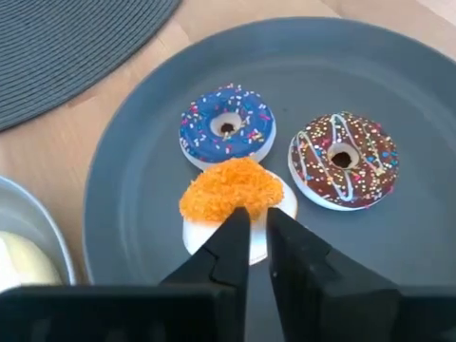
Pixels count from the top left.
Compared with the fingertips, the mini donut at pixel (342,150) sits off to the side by 39 millimetres to the right.
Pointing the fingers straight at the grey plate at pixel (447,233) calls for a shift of 82 millimetres to the right and 16 millimetres down.
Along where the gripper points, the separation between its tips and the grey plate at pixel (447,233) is 19 millimetres.
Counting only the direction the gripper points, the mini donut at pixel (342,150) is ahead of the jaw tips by 40 millimetres.
